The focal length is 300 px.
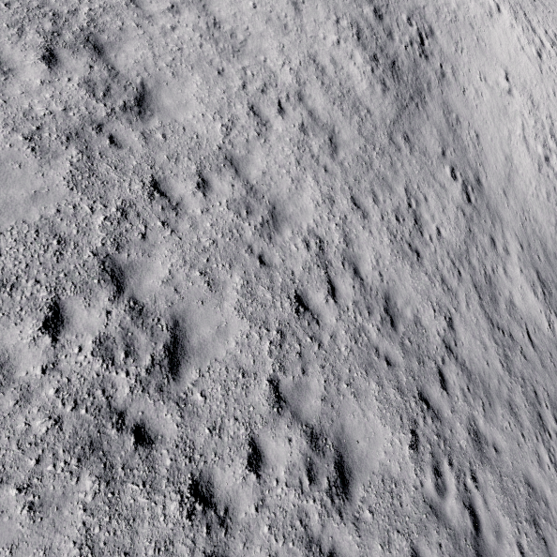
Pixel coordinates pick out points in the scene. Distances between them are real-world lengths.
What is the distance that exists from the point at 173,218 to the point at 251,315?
2672 millimetres

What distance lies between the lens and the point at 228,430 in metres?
5.39

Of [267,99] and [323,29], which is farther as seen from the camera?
[323,29]

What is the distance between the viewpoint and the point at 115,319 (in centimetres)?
517

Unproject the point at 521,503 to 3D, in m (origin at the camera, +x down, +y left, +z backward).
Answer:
(5.89, -6.37, -8.17)

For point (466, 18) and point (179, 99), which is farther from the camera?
point (466, 18)

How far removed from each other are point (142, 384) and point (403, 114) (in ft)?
44.7

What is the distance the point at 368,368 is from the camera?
7390mm

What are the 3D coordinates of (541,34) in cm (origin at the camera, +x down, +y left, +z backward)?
(-1971, -2116, -2454)

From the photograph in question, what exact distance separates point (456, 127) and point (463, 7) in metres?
11.7

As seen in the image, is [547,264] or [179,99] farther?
[547,264]

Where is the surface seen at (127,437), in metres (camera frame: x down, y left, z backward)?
(2.49, 2.38, -4.67)

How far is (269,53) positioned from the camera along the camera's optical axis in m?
9.78

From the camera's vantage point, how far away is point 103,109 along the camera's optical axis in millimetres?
6471

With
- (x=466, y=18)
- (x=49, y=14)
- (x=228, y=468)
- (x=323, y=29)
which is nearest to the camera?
(x=228, y=468)

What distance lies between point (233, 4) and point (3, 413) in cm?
1246

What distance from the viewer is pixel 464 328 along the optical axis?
32.2ft

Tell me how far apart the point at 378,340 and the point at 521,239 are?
11.2 m

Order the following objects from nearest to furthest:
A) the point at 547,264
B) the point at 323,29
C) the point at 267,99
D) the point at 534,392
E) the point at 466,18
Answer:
the point at 267,99
the point at 534,392
the point at 323,29
the point at 547,264
the point at 466,18

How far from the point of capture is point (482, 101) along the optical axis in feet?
54.7

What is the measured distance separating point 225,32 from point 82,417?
35.7 ft

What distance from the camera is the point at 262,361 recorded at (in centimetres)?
616

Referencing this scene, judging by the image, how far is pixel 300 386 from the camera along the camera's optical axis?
20.9ft
